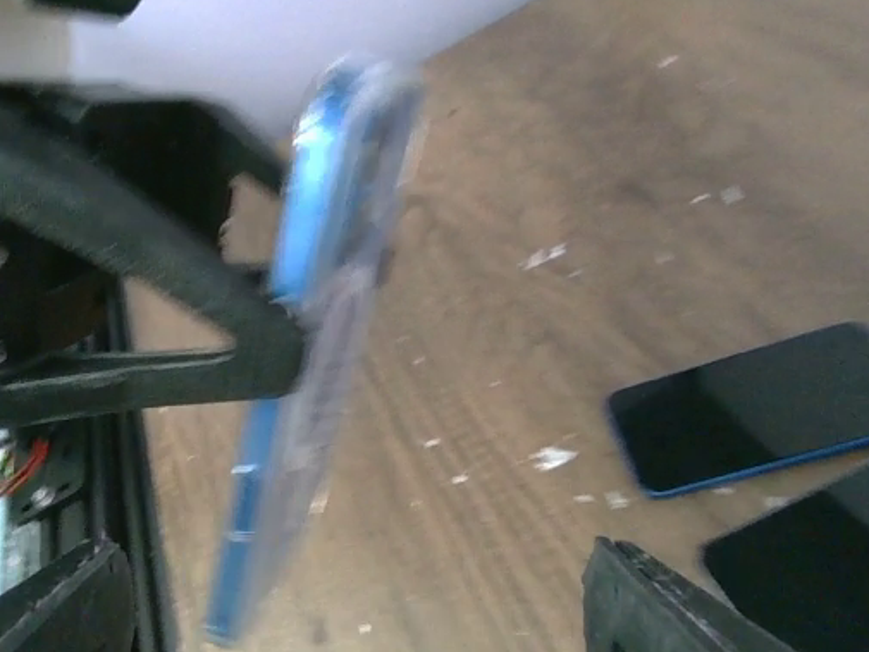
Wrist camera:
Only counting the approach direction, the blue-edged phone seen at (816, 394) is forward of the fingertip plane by 0.239 meters.
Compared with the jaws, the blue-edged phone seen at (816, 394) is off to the right.
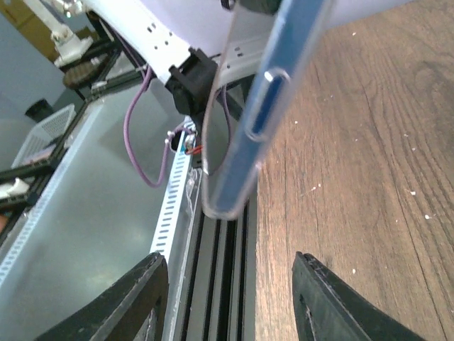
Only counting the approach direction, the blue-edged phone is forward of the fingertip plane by 0.007 meters.
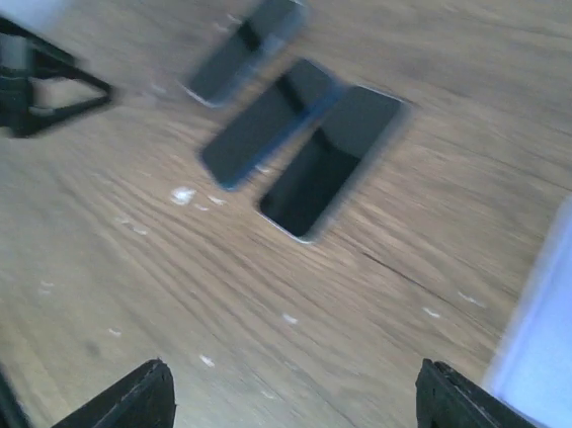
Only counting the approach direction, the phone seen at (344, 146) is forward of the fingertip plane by 0.268 meters.
